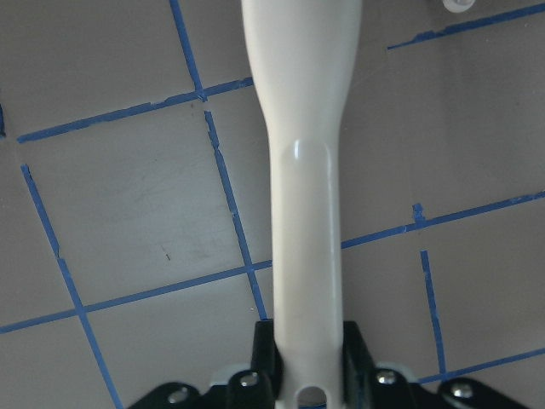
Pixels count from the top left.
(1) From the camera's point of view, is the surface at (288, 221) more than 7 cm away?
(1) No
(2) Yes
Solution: 2
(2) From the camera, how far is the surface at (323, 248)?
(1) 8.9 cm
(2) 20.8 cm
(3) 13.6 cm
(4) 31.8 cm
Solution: 3
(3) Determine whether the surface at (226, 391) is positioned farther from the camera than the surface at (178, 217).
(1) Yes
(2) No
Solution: 2
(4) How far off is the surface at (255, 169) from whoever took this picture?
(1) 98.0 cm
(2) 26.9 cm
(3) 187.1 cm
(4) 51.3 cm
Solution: 4
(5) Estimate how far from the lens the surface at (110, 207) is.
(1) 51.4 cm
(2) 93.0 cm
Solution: 1
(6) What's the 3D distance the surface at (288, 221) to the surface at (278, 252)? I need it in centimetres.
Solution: 1.2 cm
